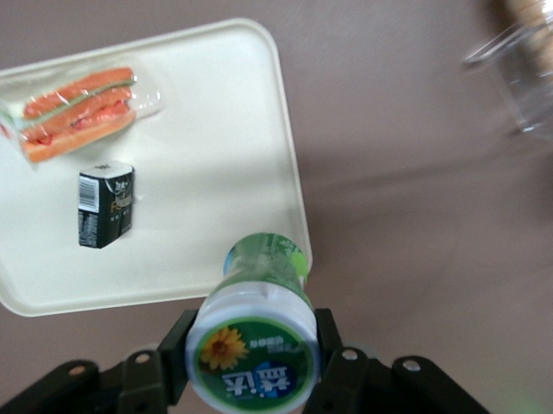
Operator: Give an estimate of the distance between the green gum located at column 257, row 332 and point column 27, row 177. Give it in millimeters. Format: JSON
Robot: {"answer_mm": 360}
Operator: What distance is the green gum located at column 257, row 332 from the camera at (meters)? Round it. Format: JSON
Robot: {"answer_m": 0.12}
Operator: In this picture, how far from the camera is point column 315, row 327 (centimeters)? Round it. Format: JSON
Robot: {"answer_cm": 13}
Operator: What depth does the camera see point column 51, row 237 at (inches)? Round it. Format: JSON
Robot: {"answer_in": 15}
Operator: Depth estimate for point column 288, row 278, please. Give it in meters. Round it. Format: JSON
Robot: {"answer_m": 0.15}
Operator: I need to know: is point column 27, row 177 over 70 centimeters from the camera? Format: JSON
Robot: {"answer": false}
